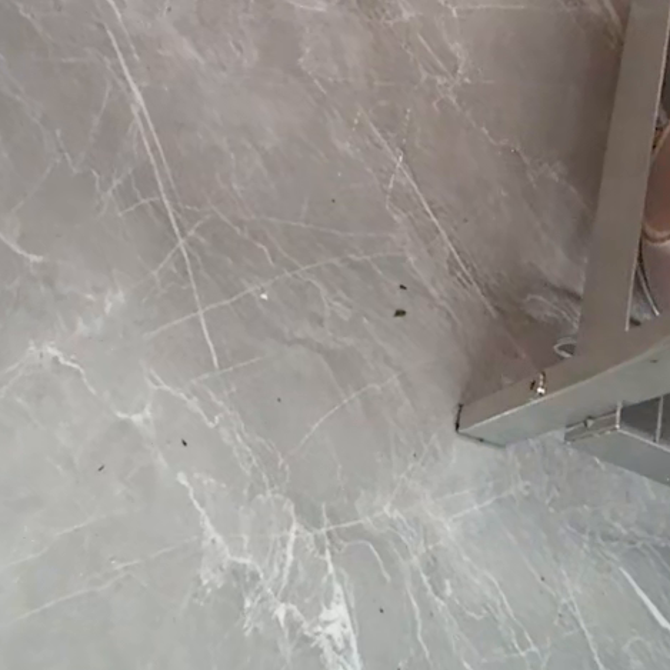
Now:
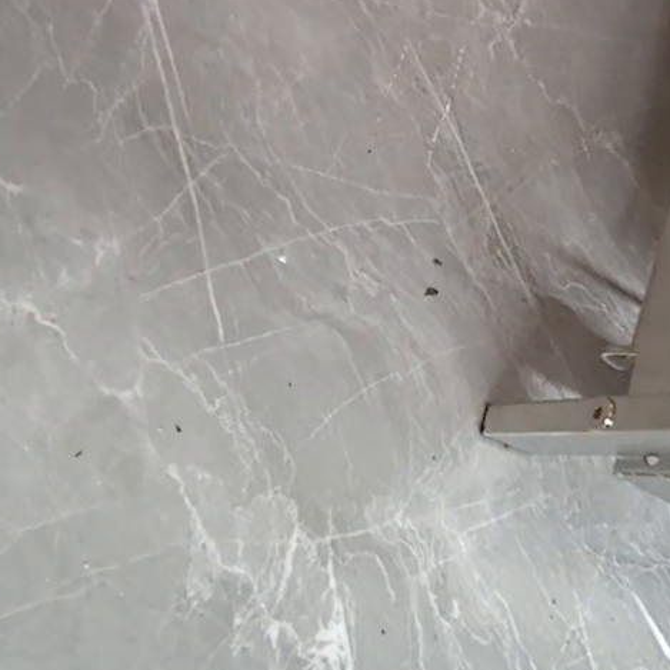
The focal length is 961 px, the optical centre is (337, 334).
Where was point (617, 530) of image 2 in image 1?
[599, 511]
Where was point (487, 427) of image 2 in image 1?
[461, 425]
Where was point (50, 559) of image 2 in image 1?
[83, 557]
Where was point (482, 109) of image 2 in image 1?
[432, 156]
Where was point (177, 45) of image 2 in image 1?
[163, 133]
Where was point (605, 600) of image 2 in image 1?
[593, 576]
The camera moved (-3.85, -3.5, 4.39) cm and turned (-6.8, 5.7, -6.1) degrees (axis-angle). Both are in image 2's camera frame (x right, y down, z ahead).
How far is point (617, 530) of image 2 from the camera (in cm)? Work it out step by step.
In image 1: (599, 511)
Lens distortion: small, but non-square pixels can throw off triangulation
Depth by eye ≈ 32.2 cm
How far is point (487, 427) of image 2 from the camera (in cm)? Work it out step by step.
In image 1: (461, 425)
Lens distortion: small
Corrected for the turn = (461, 425) rotated by (6.8, -5.7, 6.1) degrees = (360, 318)
Shift in x = 360 − 487 = -127 px
Pixels from centre = 360 − 337 = 23 px
Depth = (focal length × move right − pixels from centre × move ahead) / shift = (961 × (-3.85) − 23 × 4.39) / (-127) = (-3699.85 − 100.97) / (-127) = -3800.82 / (-127) = 29.9 cm
